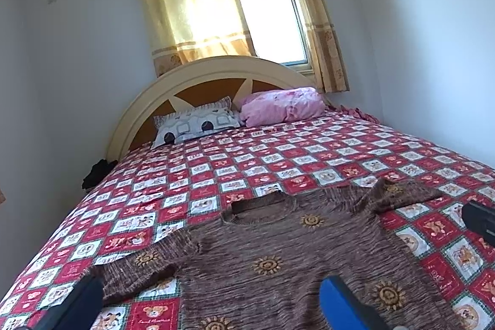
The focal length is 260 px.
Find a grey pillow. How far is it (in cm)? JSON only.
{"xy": [190, 124], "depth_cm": 168.4}
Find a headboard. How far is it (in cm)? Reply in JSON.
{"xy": [206, 80], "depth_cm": 181.3}
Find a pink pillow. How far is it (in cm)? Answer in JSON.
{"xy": [280, 105], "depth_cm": 154.3}
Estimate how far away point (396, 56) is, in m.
1.467
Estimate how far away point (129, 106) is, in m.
1.874
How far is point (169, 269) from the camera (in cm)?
48.2
